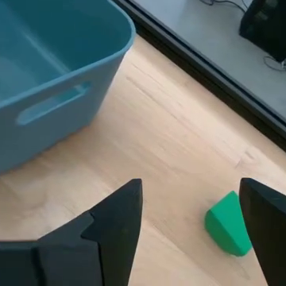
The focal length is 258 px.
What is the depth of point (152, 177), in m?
0.204
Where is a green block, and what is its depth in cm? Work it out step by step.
Pixel: (227, 225)
Opposite edges: (219, 201), (233, 255)
Apparent size = sqrt((233 - 219)^2 + (255 - 201)^2) = 56 px
Real size: about 3.9 cm
Distance from the camera = focal length * real size / apparent size = 258 * 3.9 / 56 = 18.0 cm
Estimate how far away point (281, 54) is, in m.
2.230
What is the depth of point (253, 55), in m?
2.181
